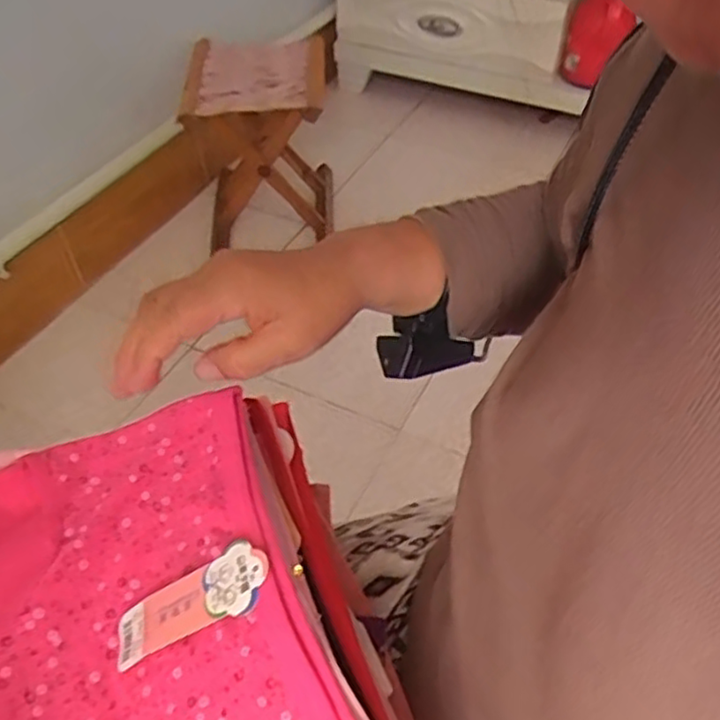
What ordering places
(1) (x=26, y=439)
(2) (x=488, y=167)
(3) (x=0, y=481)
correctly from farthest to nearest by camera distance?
1. (2) (x=488, y=167)
2. (1) (x=26, y=439)
3. (3) (x=0, y=481)

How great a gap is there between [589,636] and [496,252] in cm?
25.2

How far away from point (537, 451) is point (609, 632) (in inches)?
3.16

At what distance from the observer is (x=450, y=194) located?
6.047 feet

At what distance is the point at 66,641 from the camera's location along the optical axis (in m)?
0.35

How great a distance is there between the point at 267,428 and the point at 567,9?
1.41 meters

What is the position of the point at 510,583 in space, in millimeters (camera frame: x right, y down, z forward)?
(68, 100, 311)

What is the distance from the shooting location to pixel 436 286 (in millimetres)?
431

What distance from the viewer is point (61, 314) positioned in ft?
4.17

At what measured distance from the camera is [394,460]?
41.85 inches

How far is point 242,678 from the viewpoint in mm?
309

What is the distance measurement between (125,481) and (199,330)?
112 millimetres

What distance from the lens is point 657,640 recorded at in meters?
0.23

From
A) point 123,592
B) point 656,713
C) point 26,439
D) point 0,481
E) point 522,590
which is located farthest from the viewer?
point 26,439

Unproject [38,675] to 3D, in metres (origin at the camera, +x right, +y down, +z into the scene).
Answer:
(-0.155, 0.153, 0.335)

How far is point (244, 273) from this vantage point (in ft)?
1.16

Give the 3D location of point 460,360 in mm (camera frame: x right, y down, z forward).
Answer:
(71, 0, 489)

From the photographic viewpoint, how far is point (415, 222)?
17.10 inches

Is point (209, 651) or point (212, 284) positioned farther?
point (212, 284)

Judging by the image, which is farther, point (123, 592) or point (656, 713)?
point (123, 592)

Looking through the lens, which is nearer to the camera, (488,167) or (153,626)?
(153,626)

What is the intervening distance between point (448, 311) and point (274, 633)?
225 millimetres

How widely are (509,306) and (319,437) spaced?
0.69m
